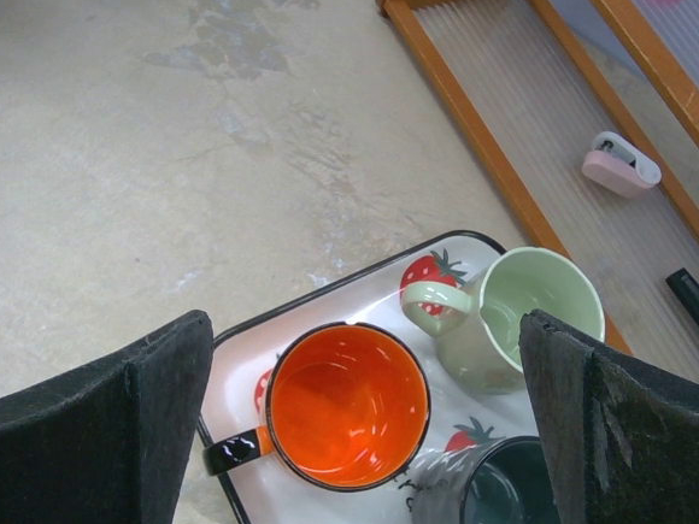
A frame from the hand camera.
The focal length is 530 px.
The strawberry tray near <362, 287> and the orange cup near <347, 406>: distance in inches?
3.4in

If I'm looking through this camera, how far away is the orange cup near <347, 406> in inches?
13.8in

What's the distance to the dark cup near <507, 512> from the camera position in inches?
13.7in

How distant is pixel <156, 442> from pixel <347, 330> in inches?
7.2in

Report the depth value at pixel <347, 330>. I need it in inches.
11.4in

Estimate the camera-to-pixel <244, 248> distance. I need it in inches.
15.2in

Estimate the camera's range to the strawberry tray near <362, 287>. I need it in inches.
15.2in

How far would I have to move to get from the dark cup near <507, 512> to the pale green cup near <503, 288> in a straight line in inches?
6.0in

